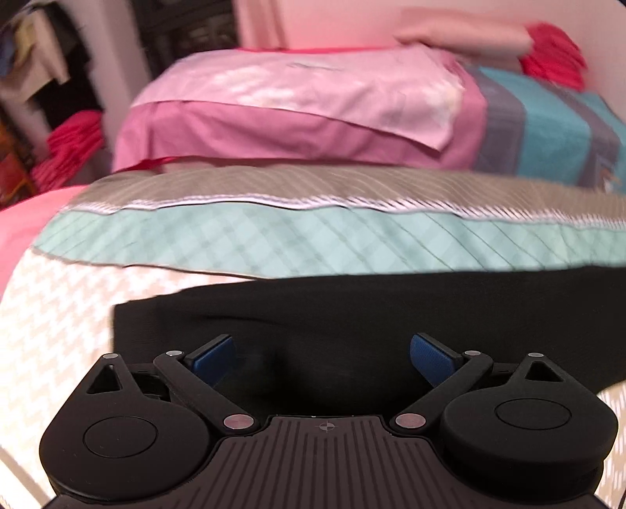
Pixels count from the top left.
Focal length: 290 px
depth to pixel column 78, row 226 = 11.6 inches
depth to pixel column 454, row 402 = 2.5 inches
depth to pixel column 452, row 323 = 7.6 inches
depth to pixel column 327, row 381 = 7.0 inches
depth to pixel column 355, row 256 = 9.8 inches
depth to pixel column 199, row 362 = 4.0 inches
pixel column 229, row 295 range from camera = 8.7 inches
